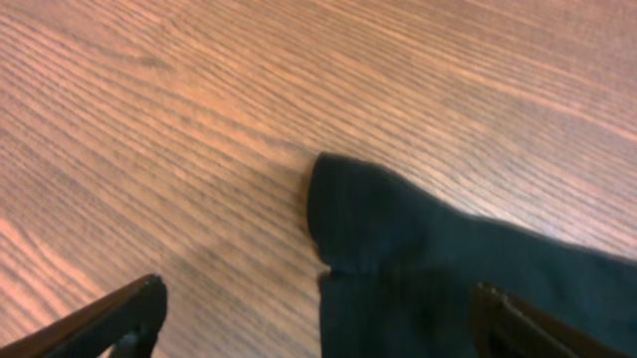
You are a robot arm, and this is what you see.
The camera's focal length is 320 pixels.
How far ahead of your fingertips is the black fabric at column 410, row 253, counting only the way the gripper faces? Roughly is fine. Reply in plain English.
The black fabric at column 410, row 253 lies ahead of the gripper tips, along the gripper axis, by 2 inches.

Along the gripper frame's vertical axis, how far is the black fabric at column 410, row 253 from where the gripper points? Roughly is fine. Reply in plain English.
The gripper's vertical error to the black fabric at column 410, row 253, expressed in its own frame, is 1 inch down.

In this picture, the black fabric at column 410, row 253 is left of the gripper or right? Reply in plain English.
To reach the black fabric at column 410, row 253, the hand has to go right.

